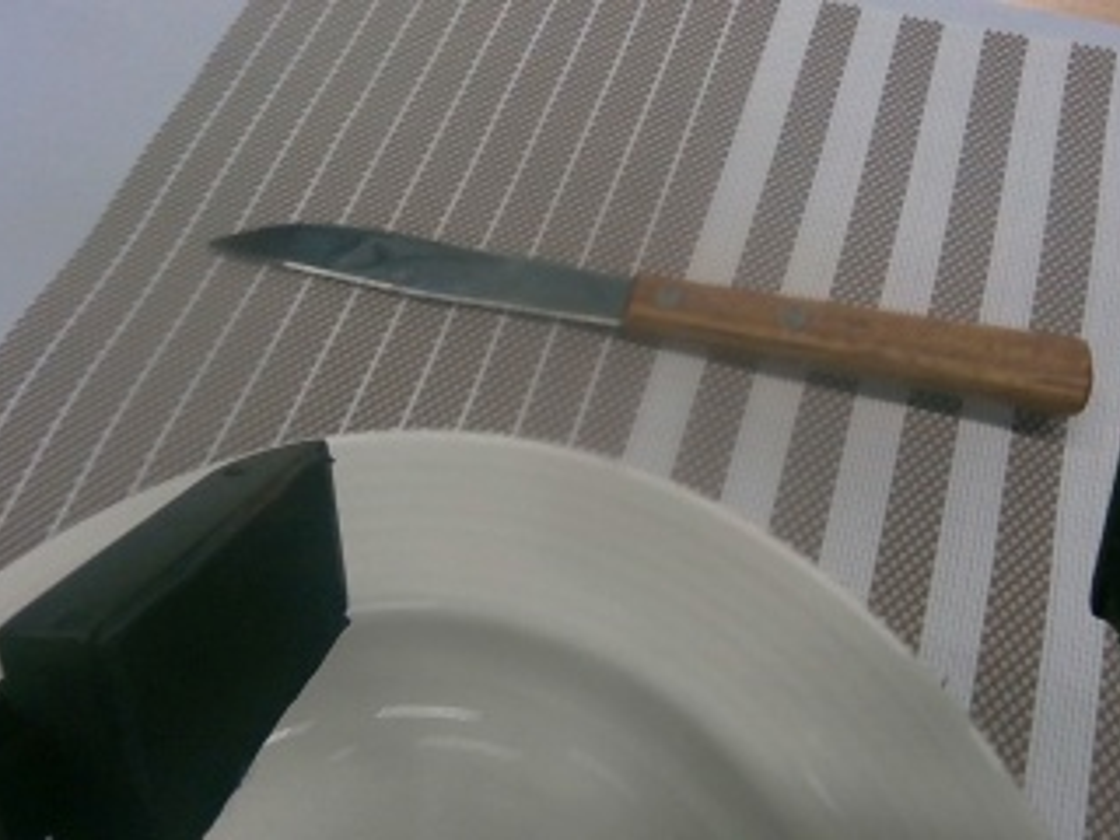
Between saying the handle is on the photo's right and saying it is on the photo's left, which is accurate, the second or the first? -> The first.
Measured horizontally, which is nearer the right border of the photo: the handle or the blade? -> The handle.
